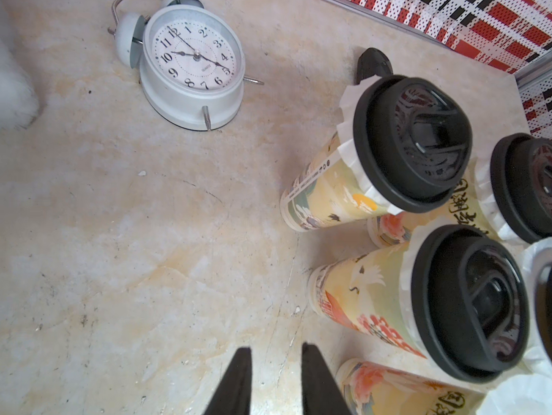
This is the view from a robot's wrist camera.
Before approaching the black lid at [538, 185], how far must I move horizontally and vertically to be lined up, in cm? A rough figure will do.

20 centimetres to the right / 2 centimetres up.

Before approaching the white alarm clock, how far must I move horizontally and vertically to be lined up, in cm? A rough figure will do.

10 centimetres to the left / 11 centimetres up.

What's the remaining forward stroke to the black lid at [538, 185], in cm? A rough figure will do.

Roughly 12 centimetres.

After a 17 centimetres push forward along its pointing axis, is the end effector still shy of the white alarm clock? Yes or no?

Yes.

